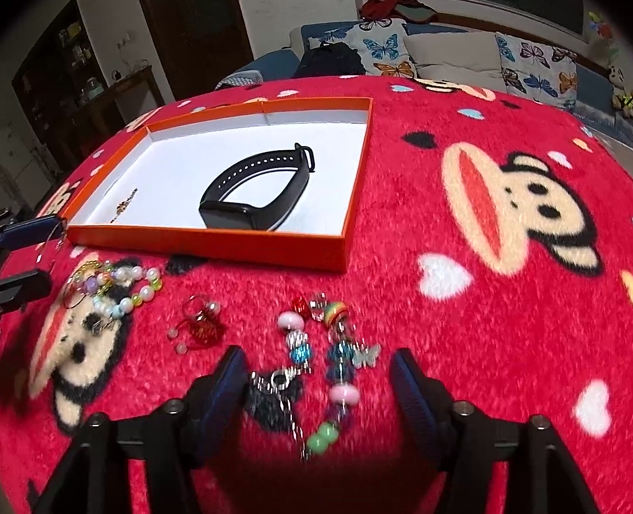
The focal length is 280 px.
**Give me the range from the camera to the surface at (516,427). Report lengths in cm. No need to be exact. Tell me briefly.**
About 6 centimeters from the camera.

**Report the depth value at the surface at (494,290). Report lengths in cm. No need to be exact. Tell me briefly.**
I'd estimate 13 centimeters.

**closer one? the surface at (111,278) / the surface at (99,112)
Tell me briefly.**
I'd say the surface at (111,278).

**In the actual world, the surface at (240,463) is how far from the surface at (99,112) in cm? No need to be exact. Tell me briefly.**
Roughly 241 centimeters in a straight line.

**how far away is the surface at (240,463) from the camera in this shot
Report lengths in cm. No need to be exact. Tell me briefly.**
It's 9 centimeters away.

**Is it more than 20 centimeters from the camera to the surface at (231,129)? (yes/no)**
yes

**depth of the surface at (522,129)
Report lengths in cm. No need to be exact. Tell me briefly.**
Roughly 24 centimeters from the viewpoint.

**need distance the surface at (231,129) to the surface at (522,129)
Report lengths in cm. No need to be exact. Tell me briefly.**
Somewhere around 34 centimeters.

